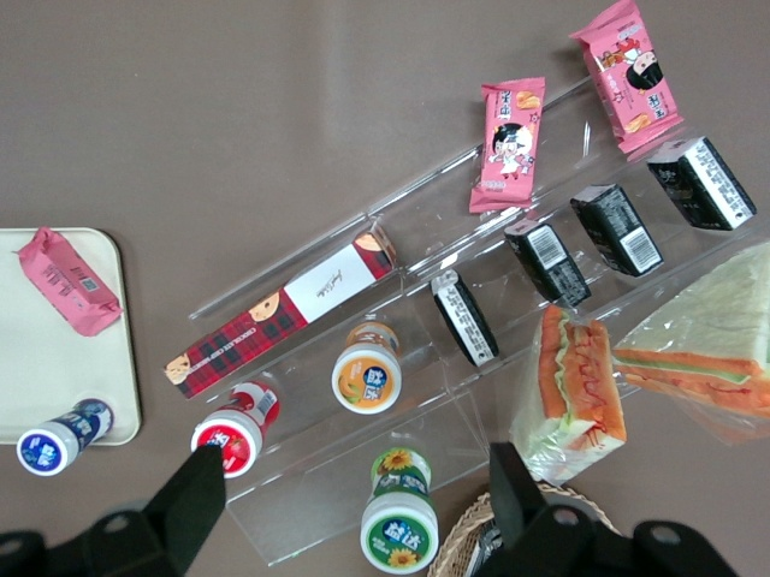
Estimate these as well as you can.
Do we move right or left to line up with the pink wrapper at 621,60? right
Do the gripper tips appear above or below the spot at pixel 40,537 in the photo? above
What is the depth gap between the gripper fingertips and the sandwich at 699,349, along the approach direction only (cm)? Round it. 14
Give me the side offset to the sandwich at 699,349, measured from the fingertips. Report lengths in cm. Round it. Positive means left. -21
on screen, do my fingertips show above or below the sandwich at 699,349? below
